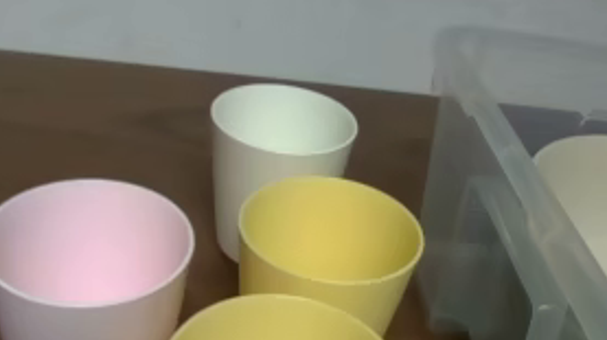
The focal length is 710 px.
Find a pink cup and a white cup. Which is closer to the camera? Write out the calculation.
Pink cup: at (88, 238), depth ≈ 29.5 cm
White cup: at (283, 128), depth ≈ 39.8 cm
Depths: 29.5 < 39.8
Closer to the camera: pink cup
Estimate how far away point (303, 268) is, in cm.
33.2
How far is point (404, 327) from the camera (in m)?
0.379
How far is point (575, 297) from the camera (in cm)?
19.9
